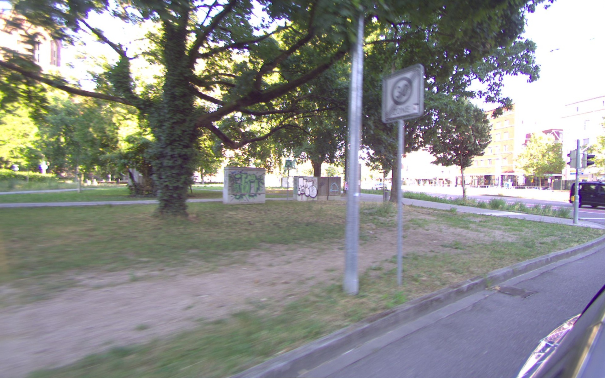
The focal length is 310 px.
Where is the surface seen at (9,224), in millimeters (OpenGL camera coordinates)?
(-6252, -806, -6764)

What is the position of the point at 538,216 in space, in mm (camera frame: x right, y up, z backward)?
(10888, -1376, -14195)

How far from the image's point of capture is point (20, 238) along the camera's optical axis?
5.83m

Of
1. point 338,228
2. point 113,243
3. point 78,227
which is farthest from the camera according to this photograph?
point 338,228

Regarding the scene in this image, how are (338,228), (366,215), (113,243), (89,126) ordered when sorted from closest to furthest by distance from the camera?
(113,243), (338,228), (366,215), (89,126)

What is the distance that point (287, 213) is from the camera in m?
11.1

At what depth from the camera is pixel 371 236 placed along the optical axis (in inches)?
312

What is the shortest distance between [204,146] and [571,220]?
19.2m

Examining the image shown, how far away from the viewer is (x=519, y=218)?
12435 mm

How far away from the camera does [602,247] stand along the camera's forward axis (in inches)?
307

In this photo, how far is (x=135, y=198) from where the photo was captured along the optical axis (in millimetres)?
15604

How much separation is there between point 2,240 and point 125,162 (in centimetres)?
1517

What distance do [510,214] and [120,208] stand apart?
54.8ft

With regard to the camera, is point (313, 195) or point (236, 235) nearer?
point (236, 235)

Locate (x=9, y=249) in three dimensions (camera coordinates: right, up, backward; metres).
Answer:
(-4.87, -1.03, -5.27)

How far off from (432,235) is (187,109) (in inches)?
290

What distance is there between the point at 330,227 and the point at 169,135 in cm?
502

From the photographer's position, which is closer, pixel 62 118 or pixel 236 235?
pixel 236 235

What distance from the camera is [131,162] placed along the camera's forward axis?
63.2 ft

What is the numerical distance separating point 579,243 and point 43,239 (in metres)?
11.7

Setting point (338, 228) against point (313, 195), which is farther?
point (313, 195)

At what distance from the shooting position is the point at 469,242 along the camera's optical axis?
732cm

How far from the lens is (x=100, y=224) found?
7.22 m
